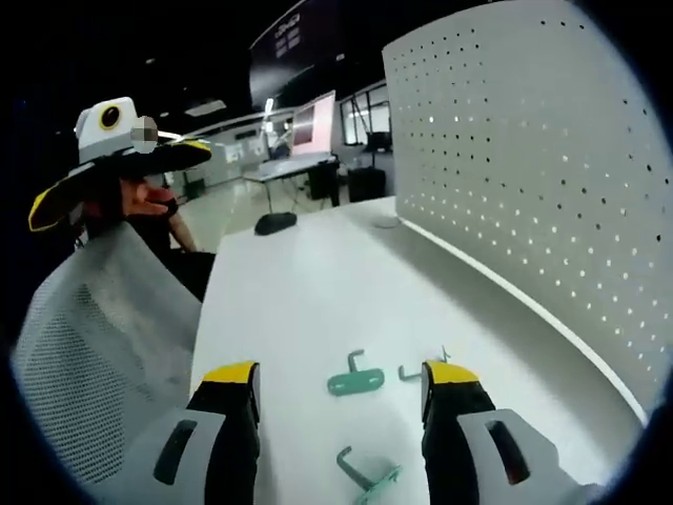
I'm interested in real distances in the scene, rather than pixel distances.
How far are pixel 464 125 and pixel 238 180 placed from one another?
5.25m

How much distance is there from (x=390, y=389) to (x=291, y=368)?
0.291ft

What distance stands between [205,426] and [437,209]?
36.7cm

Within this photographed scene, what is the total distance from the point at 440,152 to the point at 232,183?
5.23 metres

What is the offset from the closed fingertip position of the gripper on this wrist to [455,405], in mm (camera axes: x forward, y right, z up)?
(-66, 32, 0)

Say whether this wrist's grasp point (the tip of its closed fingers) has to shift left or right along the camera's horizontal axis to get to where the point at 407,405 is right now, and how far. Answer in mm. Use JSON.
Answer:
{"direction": "right", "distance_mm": 40}

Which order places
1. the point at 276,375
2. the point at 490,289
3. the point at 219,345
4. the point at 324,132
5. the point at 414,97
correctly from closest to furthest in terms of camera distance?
the point at 276,375 < the point at 219,345 < the point at 490,289 < the point at 414,97 < the point at 324,132

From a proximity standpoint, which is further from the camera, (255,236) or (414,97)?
(255,236)

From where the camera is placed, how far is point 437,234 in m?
0.34

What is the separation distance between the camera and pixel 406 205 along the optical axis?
0.41 meters

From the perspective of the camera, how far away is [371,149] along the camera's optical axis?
8.458 ft

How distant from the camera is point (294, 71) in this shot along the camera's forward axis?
1.715 feet

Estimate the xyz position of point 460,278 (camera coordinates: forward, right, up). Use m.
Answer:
(0.264, 0.159, -0.024)

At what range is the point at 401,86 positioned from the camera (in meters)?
0.28

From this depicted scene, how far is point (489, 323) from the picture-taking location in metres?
0.19

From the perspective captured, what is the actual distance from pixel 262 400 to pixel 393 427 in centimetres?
10.8

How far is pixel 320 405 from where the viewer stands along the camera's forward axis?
0.484 feet

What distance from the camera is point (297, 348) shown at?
0.661 feet

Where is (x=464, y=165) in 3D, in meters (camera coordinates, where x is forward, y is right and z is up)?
(0.244, 0.165, 0.125)

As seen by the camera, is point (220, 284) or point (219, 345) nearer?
point (219, 345)

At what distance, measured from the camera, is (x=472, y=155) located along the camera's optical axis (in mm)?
224

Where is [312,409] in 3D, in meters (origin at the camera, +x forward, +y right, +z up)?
(0.144, -0.021, -0.117)

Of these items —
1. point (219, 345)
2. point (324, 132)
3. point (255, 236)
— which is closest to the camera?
point (219, 345)

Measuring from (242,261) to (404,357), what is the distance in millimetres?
313

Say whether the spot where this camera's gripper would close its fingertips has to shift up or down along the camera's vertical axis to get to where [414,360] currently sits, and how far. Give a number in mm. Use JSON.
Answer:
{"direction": "down", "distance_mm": 33}

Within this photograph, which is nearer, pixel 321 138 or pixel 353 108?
pixel 321 138

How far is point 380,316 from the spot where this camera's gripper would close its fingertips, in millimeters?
106
